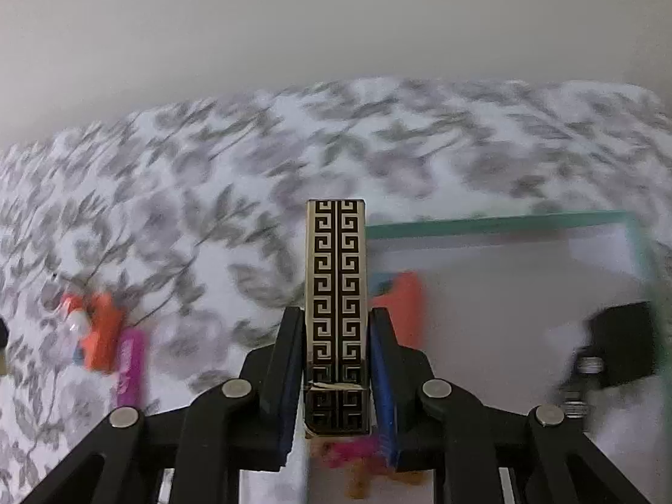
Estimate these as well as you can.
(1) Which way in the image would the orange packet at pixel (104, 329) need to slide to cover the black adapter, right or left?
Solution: right
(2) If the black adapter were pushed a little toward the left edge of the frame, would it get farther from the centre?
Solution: no
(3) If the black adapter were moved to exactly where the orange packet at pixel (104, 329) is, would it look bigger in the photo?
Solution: no
